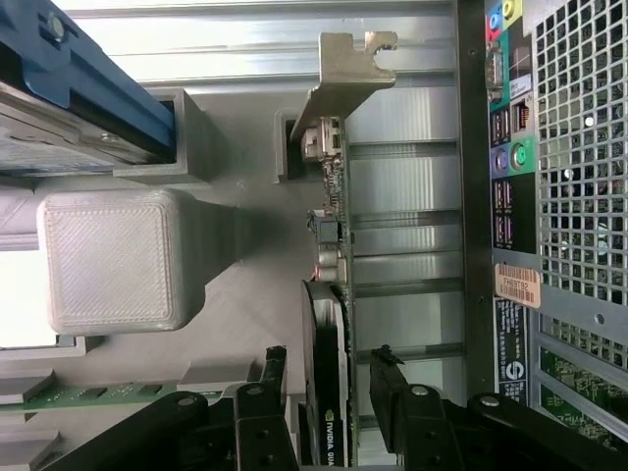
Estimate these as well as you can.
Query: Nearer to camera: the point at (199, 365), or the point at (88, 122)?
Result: the point at (88, 122)
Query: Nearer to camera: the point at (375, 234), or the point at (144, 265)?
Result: the point at (144, 265)
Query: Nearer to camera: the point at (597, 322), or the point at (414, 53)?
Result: the point at (597, 322)
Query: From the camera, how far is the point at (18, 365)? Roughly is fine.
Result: 204 mm from the camera.
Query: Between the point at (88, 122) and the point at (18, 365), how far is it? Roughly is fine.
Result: Best guess: 169 mm.
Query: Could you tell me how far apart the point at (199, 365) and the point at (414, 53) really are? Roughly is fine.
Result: Somewhere around 214 mm.
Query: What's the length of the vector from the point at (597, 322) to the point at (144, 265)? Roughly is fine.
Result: Somewhere around 152 mm.
